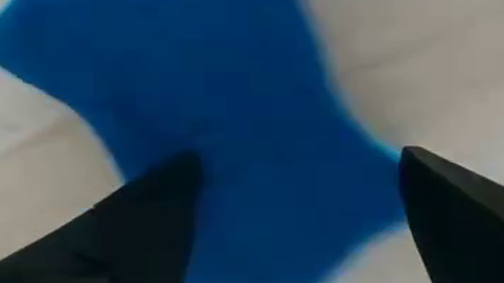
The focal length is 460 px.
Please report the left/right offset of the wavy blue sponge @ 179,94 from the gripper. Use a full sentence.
Measured sideways from the fingers, the position of the wavy blue sponge @ 179,94 is 2.8 cm left.
